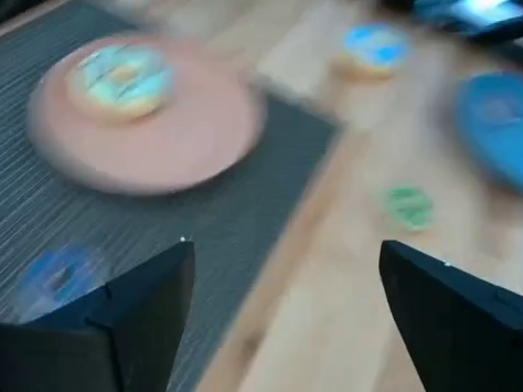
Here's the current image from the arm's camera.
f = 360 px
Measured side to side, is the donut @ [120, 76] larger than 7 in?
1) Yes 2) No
2

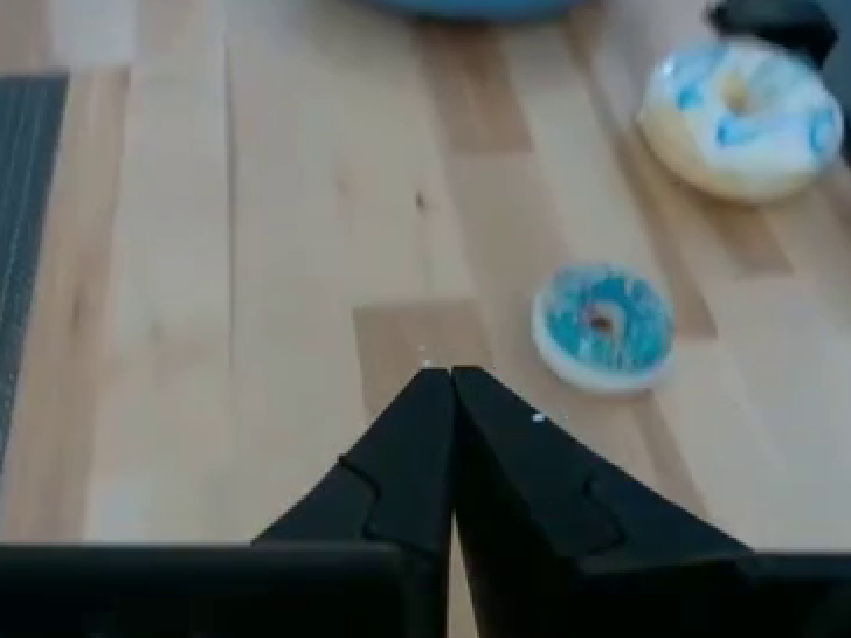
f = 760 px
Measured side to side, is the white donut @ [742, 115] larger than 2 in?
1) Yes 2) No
1

